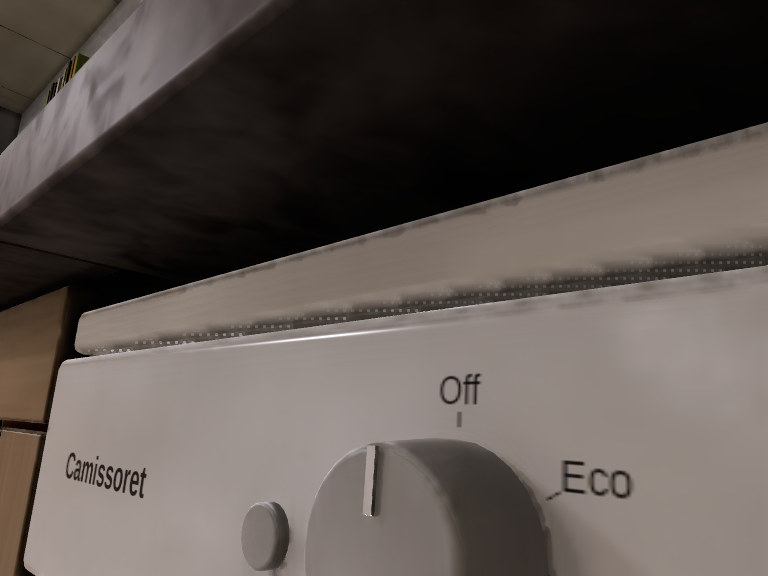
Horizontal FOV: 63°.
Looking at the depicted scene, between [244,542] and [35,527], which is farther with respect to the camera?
[35,527]

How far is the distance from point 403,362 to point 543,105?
0.212 ft

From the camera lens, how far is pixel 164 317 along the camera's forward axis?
0.800 ft

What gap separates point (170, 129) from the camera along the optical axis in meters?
0.16

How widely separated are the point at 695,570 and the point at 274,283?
0.446 ft

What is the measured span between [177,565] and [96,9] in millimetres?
3037

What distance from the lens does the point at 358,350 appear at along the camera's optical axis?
0.15m

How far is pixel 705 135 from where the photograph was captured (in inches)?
5.78

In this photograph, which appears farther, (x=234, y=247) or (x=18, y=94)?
(x=18, y=94)

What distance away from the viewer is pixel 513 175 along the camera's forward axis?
175mm

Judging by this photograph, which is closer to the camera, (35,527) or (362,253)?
(362,253)

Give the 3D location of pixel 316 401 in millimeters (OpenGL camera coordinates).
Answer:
(-17, -28, -155)

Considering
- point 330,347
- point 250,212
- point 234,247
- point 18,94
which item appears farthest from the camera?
point 18,94

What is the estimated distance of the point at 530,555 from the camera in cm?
9.9

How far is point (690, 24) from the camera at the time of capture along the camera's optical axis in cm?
11.0

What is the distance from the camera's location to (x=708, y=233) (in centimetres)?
10.1

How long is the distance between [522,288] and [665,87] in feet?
0.17

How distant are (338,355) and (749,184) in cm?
9.3

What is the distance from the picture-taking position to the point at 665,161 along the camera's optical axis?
10.9 cm

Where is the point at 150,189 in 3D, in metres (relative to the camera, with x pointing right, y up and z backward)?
(-0.076, 0.032, -0.204)

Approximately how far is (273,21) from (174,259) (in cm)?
19.0

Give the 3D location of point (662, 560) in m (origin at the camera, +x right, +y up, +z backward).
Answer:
(0.040, -0.039, -0.090)

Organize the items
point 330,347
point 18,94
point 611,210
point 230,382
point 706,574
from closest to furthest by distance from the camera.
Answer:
1. point 706,574
2. point 611,210
3. point 330,347
4. point 230,382
5. point 18,94
